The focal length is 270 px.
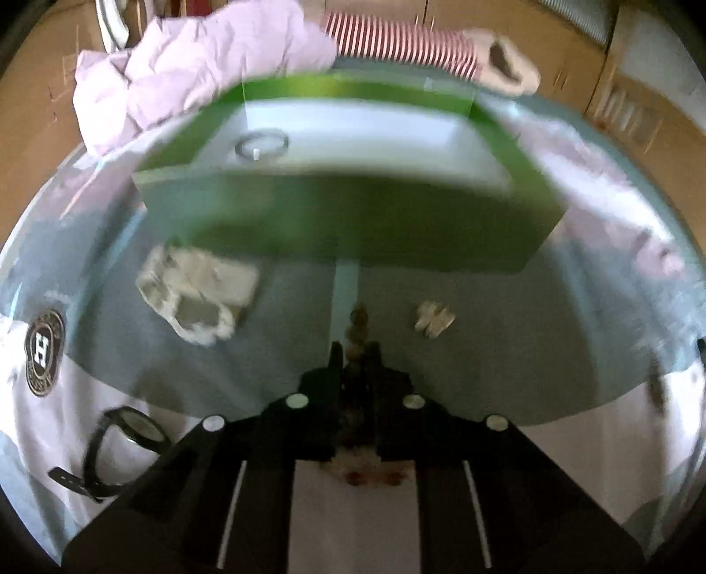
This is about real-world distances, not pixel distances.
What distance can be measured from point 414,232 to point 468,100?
219 millimetres

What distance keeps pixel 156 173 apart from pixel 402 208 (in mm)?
142

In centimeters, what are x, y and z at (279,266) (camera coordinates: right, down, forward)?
(-4.8, -0.9, 17.3)

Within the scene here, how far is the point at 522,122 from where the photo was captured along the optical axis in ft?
1.395

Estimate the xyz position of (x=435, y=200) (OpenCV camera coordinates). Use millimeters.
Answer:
(43, -42, 132)

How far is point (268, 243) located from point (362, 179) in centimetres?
7.6

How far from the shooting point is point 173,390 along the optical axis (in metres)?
0.120

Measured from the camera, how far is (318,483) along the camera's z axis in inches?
4.10

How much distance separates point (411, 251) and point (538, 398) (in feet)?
0.426

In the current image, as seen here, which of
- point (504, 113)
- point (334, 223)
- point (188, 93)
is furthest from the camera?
point (504, 113)

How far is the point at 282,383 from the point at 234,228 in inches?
3.75

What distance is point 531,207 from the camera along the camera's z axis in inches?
5.07

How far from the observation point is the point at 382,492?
0.338 feet

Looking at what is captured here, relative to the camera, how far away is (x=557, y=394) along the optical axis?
0.132 meters

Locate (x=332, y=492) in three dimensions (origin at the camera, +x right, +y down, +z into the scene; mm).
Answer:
(-10, 103, 102)

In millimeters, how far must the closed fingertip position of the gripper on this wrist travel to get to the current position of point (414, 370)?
39

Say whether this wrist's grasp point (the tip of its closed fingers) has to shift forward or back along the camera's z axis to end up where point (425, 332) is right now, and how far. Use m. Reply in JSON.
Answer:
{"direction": "forward", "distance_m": 0.023}

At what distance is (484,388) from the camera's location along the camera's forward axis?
137mm

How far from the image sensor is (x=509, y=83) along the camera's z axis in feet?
1.874

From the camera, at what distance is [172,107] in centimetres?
29.4

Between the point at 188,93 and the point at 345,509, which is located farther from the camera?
the point at 188,93

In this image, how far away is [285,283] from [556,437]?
0.207m

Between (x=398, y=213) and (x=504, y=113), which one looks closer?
(x=398, y=213)

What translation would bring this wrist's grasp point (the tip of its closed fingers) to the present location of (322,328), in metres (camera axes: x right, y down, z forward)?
(-0.017, -0.007, 0.022)

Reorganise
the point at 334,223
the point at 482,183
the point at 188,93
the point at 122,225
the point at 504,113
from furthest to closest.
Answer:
the point at 504,113 > the point at 188,93 > the point at 122,225 > the point at 334,223 > the point at 482,183

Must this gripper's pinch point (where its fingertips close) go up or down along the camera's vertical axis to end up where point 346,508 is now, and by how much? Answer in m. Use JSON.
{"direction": "down", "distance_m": 0.076}
